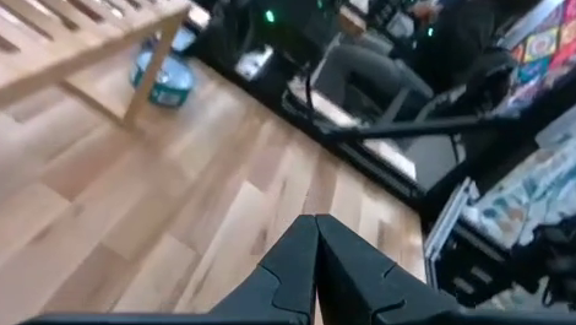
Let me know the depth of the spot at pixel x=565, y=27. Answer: 423.2 cm
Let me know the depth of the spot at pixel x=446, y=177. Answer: 70.3 cm
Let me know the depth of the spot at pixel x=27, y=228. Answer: 32.6 cm
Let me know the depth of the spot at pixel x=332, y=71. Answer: 214.5 cm
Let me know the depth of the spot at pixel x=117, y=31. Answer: 28.8 cm
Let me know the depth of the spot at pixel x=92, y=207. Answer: 37.4 cm
